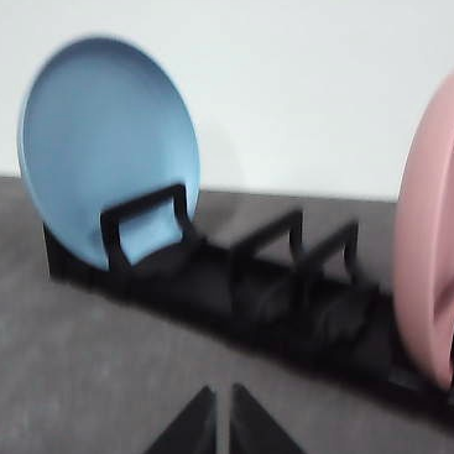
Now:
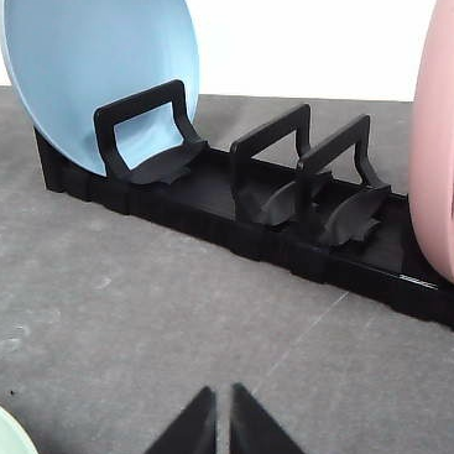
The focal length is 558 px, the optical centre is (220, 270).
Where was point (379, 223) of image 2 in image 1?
[367, 323]
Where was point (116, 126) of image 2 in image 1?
[120, 224]
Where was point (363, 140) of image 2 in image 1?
[351, 244]
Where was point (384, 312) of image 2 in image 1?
[374, 410]
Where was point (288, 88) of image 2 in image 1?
[282, 187]
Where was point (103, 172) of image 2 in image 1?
[106, 267]
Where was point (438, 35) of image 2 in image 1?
[416, 164]
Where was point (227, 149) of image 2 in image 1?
[224, 246]
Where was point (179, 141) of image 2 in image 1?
[179, 238]
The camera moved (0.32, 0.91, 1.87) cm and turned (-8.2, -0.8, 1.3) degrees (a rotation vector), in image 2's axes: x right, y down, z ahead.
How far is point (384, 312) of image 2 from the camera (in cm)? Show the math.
In image 1: (374, 410)
Lens distortion: small
With the camera's turn undone = (374, 410) rotated by (8.2, 0.8, -1.3) degrees = (381, 324)
Parallax in y = 324 - 312 = 12 px
Pixels from centre = 324 - 270 = 54 px
Depth = (focal length * move down - pixels from centre * move ahead) / parallax = (558 * 0.91 - 54 * 1.87) / 12 = (507.78 - 100.98) / 12 = 406.8 / 12 = 33.9 cm
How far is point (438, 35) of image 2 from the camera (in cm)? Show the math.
In image 1: (416, 164)
Lens distortion: small
With the camera's turn undone = (416, 164) rotated by (8.2, 0.8, -1.3) degrees = (429, 73)
Parallax in y = 73 - 35 = 38 px
Pixels from centre = 73 - 270 = -197 px
Depth = (focal length * move down - pixels from centre * move ahead) / parallax = (558 * 0.91 - (-197) * 1.87) / 38 = (507.78 - (-368.39)) / 38 = 876.17 / 38 = 23.1 cm
